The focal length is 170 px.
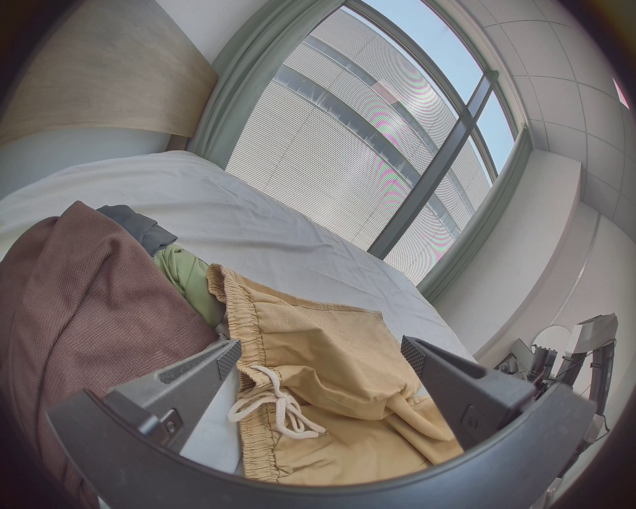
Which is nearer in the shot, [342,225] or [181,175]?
[181,175]

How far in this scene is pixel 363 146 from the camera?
1.085 metres

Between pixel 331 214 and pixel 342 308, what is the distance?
98.6cm

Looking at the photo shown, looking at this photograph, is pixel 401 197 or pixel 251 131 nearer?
pixel 251 131

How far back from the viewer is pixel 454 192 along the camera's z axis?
1.345 metres

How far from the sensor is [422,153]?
119.2cm

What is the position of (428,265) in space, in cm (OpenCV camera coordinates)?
(122.0, 11.4, 168.1)

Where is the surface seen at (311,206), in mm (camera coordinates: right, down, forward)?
(-43, -350, 1222)

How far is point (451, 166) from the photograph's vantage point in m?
1.213

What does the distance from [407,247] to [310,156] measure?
45.74 inches

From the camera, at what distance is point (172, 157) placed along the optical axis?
0.535 metres

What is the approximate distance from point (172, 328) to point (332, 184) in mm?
1225

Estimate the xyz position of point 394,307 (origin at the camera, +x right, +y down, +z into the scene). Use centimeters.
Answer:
(30.7, 20.8, 63.9)

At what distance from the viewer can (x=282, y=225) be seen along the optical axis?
2.180 feet

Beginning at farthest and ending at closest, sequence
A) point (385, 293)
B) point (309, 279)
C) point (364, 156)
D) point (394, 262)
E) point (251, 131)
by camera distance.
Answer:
1. point (394, 262)
2. point (364, 156)
3. point (251, 131)
4. point (385, 293)
5. point (309, 279)

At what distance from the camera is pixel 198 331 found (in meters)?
0.152

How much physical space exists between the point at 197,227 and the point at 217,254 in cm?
9.0

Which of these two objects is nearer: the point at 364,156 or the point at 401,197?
the point at 364,156

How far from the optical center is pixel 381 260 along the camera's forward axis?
1370 millimetres

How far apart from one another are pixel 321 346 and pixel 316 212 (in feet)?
3.811

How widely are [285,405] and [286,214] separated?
79.0 centimetres

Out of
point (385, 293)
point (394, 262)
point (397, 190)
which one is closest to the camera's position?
point (385, 293)

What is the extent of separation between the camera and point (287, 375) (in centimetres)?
14.3
